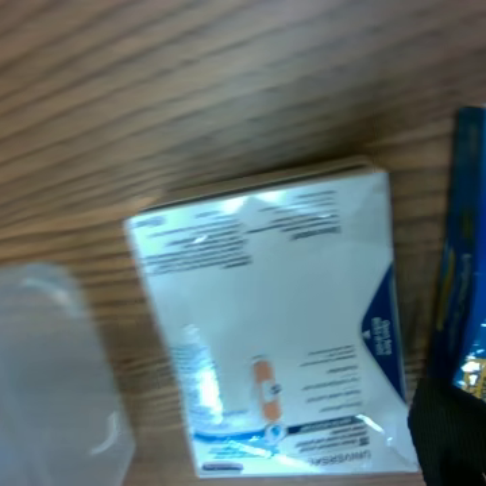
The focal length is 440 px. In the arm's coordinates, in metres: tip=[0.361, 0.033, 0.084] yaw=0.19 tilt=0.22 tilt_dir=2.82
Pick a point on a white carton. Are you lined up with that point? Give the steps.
White carton: at (263, 249)
Where the gripper would land: (226, 300)
Offset right in the image ~ 0.011 m
Offset up in the image ~ 0.018 m
Image right, in the arm's axes = (cos(yaw), sin(yaw)) = (cos(0.19), sin(0.19)) = (0.982, 0.189)
Image up, in the arm's axes = (-sin(yaw), cos(yaw)) = (-0.189, 0.982)
Move = offset right * image right + offset up * image up = 0.011 * (0.982, 0.189) + 0.018 * (-0.189, 0.982) = (0.007, 0.020) m
Target = tip + move = (0.361, 0.033) + (0.007, 0.020) = (0.368, 0.053) m
Distance to move = sqrt(0.007**2 + 0.020**2) = 0.021 m
Lined up (within 0.02 m)? 0.021 >= 0.02, so no
